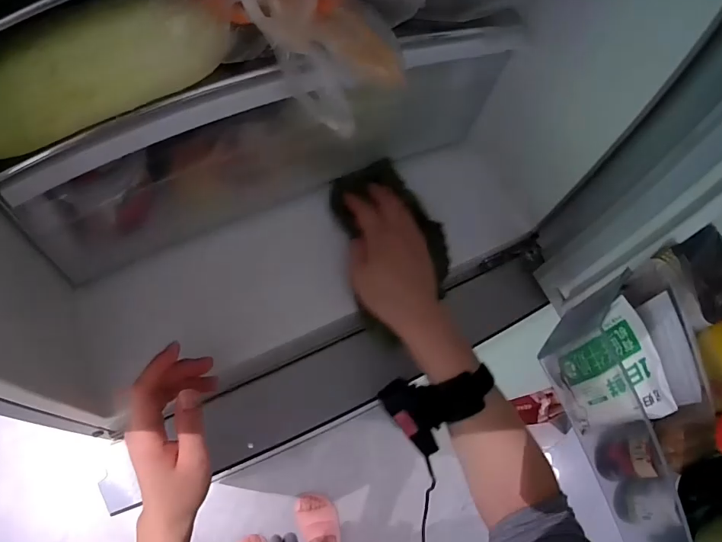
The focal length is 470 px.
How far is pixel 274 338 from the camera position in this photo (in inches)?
16.55

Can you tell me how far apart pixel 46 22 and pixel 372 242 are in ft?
0.998

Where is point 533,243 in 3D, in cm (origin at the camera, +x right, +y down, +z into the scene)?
(20.9, -3.7, 54.0)

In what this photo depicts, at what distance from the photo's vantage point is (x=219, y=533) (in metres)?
1.083

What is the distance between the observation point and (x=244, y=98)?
0.290 metres

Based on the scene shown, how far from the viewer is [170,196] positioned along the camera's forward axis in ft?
1.254

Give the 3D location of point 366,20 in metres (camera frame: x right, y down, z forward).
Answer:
(0.009, -0.129, 0.218)

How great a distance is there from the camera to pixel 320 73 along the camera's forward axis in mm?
271

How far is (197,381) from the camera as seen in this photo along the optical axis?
0.319 meters

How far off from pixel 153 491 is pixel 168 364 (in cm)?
9.5

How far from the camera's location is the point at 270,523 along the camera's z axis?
1.143 m

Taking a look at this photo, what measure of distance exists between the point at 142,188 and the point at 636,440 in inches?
18.21

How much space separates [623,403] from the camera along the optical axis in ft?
1.080

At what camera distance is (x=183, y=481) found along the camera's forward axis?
0.282 m

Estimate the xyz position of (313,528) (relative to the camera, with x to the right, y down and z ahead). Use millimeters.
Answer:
(-100, 671, 1097)
